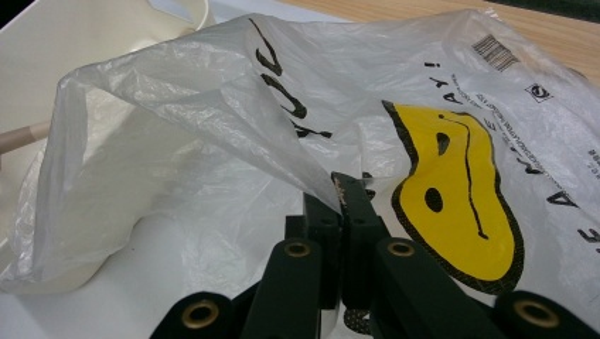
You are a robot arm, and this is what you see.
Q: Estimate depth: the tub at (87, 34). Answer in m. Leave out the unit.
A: 0.333
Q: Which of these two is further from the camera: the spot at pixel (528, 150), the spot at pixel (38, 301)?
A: spot at pixel (38, 301)
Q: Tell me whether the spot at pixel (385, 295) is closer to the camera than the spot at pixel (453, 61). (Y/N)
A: Y
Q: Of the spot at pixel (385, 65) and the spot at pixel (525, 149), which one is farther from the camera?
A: spot at pixel (385, 65)
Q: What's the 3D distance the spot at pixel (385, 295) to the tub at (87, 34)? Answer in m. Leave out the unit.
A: 0.407
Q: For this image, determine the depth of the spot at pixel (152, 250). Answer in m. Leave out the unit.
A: 0.262
